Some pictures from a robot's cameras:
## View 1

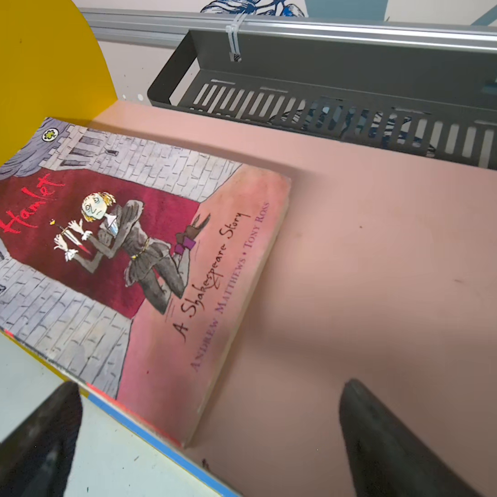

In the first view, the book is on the left.
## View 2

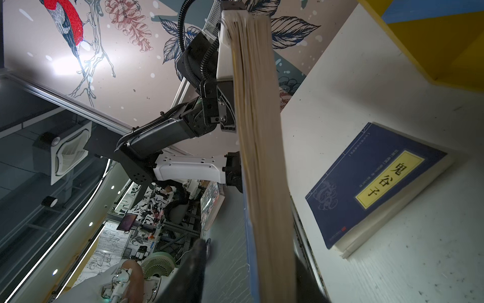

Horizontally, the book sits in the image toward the right.
